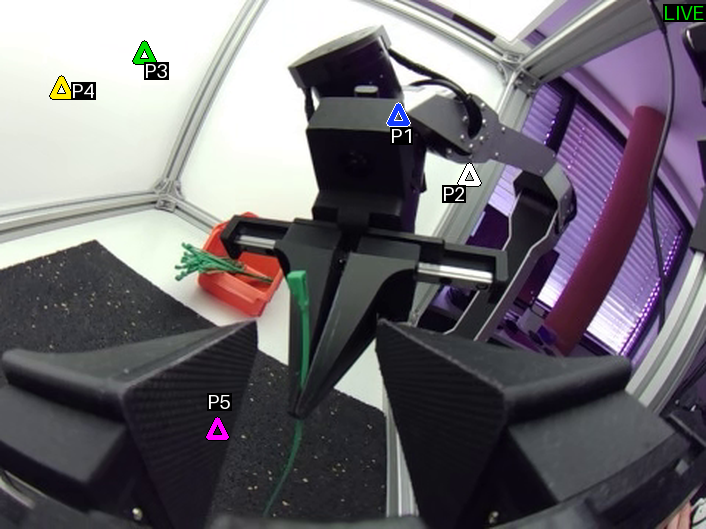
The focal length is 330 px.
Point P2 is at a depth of 75.9 centimetres.
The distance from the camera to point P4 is 32.6 centimetres.
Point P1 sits 13.7 centimetres from the camera.
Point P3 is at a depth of 47.0 centimetres.
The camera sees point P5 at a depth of 6.4 centimetres.
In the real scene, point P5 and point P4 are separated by 60.6 centimetres, point to point.
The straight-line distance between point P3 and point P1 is 65.3 centimetres.
